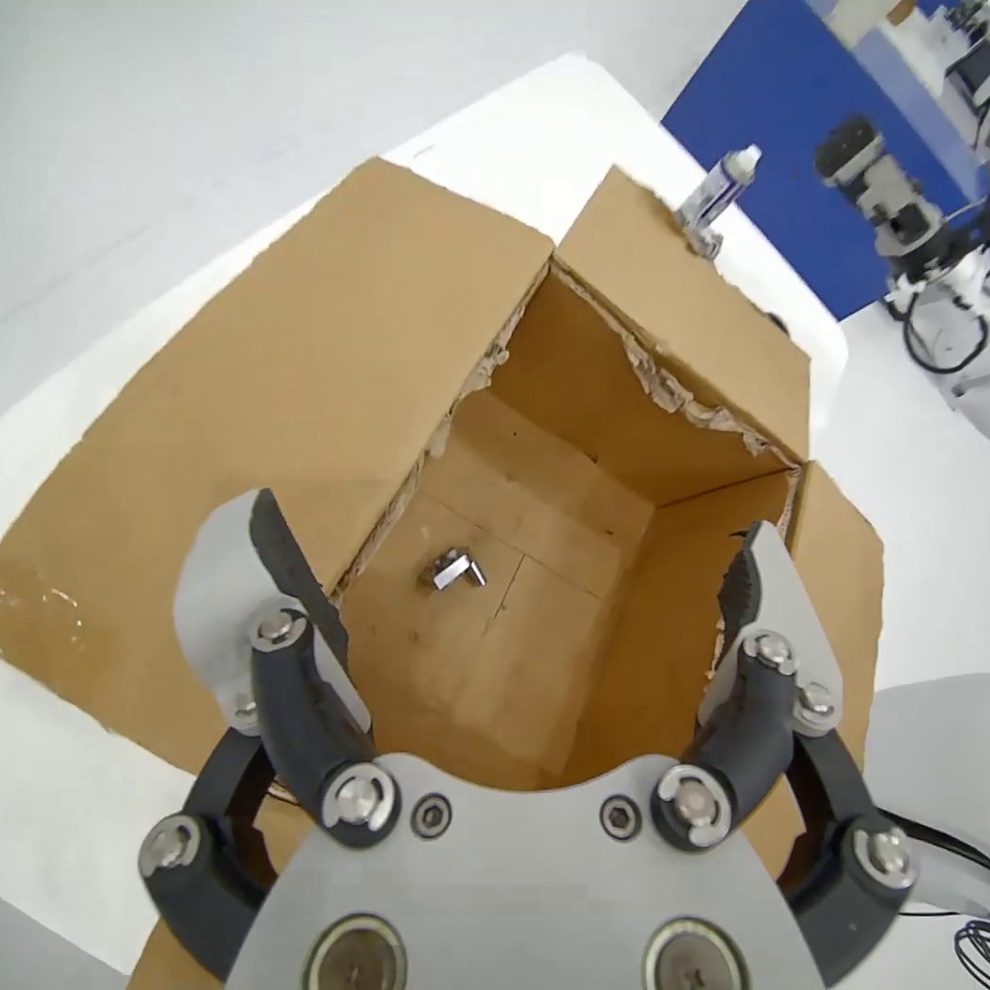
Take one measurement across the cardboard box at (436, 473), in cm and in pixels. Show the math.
Physical span ≈ 43.3 cm
Edge pixels: (65, 459), (836, 490)
Span in pixels = √((836 − 65)² + (490 − 459)²) = 772 px
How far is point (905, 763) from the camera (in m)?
0.441
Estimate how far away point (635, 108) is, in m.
0.601
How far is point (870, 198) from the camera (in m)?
0.396
